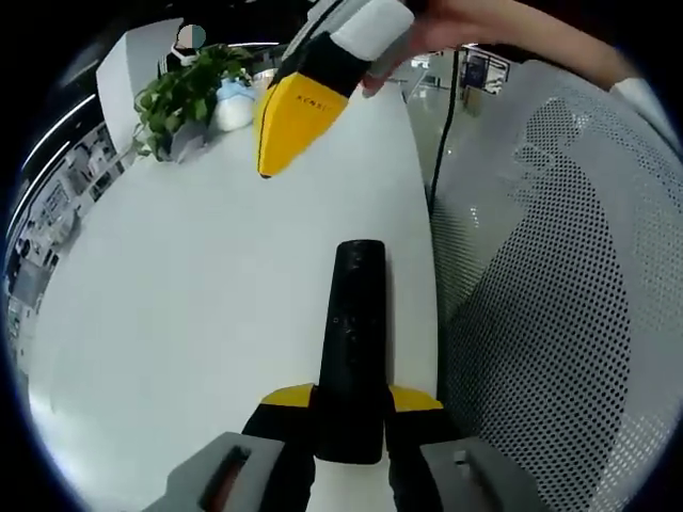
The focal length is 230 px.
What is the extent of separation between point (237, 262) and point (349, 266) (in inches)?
4.54

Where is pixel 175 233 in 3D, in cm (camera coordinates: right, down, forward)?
(-22.5, -4.9, 21.8)

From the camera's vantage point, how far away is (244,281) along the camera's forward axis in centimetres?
17.5

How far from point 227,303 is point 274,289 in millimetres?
43

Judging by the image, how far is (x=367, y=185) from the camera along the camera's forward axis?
0.806 feet

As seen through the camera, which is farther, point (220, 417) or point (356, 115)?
point (356, 115)

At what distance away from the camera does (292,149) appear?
0.082 metres

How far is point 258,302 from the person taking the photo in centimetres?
16.4

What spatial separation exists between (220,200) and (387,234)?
8.60 inches

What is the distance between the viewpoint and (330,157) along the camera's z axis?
291 mm

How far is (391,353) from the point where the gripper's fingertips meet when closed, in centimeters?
3.2

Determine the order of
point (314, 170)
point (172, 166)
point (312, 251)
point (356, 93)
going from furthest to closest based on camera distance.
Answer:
point (356, 93) → point (172, 166) → point (314, 170) → point (312, 251)

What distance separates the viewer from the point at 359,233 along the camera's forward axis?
20.1 centimetres

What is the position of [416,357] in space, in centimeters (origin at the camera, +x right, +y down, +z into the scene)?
(4.2, 5.7, 13.6)

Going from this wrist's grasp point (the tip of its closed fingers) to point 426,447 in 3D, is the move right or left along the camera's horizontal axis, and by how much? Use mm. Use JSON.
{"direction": "right", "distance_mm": 27}

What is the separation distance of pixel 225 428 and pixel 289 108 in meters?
0.183

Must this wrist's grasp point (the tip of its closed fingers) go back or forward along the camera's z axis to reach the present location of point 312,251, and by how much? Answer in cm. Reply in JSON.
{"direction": "forward", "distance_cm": 6.7}

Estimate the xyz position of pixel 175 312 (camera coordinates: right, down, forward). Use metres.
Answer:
(-0.162, 0.037, 0.157)

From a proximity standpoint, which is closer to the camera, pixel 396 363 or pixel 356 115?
pixel 396 363

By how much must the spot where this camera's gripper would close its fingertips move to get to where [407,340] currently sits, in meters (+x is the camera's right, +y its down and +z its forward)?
(0.040, -0.004, 0.019)

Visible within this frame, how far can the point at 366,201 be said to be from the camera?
228 millimetres

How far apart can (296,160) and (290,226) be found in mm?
144

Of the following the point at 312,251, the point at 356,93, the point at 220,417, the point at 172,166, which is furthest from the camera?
the point at 356,93

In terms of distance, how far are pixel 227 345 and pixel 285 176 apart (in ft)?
0.711

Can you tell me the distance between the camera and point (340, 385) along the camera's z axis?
10.2 cm

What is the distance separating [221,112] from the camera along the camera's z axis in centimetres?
39.2

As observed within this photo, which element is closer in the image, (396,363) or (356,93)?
(396,363)
